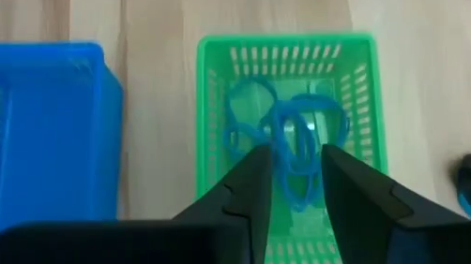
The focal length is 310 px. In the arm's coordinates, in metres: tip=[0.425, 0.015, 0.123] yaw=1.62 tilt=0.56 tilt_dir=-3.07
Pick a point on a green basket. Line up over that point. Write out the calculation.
Green basket: at (325, 65)
Where the gripper would land: (287, 161)
Error right in the picture: about 0.028 m
Error up in the picture: about 0.070 m
Picture right, in the arm's axes = (cos(yaw), sin(yaw)) = (cos(1.62), sin(1.62)) = (-0.049, 0.999)
Picture up, in the arm's axes = (-sin(yaw), cos(yaw)) = (-0.999, -0.049)
Move = error right * picture right + error up * picture up = 0.028 * (-0.049, 0.999) + 0.070 * (-0.999, -0.049) = (-0.071, 0.025) m
Goal = tip + move = (0.425, 0.015) + (-0.071, 0.025) = (0.354, 0.040) m
Length of the move = sqrt((-0.071)^2 + 0.025^2) = 0.075 m
Lined up to begin with (within 0.02 m)? 0.075 >= 0.02, so no
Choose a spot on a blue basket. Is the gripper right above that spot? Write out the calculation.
Blue basket: at (45, 89)
Where the gripper would land: (287, 161)
Error right in the picture: about -0.189 m
Error up in the picture: about 0.055 m
Picture right, in the arm's axes = (cos(yaw), sin(yaw)) = (cos(1.62), sin(1.62)) = (-0.049, 0.999)
Picture up, in the arm's axes = (-sin(yaw), cos(yaw)) = (-0.999, -0.049)
Move = error right * picture right + error up * picture up = -0.189 * (-0.049, 0.999) + 0.055 * (-0.999, -0.049) = (-0.046, -0.192) m
Goal = tip + move = (0.425, 0.015) + (-0.046, -0.192) = (0.379, -0.177) m
Length of the move = sqrt((-0.046)^2 + (-0.192)^2) = 0.197 m
Lined up (within 0.02 m)? 0.197 >= 0.02, so no
